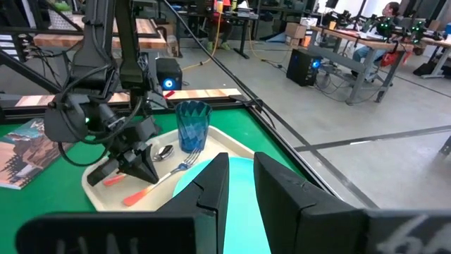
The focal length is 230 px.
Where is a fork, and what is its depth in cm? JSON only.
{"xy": [130, 200], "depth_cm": 44.5}
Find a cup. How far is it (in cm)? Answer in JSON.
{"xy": [193, 110], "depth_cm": 58.9}
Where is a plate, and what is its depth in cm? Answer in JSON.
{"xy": [244, 238], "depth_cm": 39.6}
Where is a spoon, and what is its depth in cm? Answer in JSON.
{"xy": [165, 152], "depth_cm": 56.8}
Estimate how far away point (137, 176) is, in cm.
45.7
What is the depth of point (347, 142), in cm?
236.9
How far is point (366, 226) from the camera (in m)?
0.04
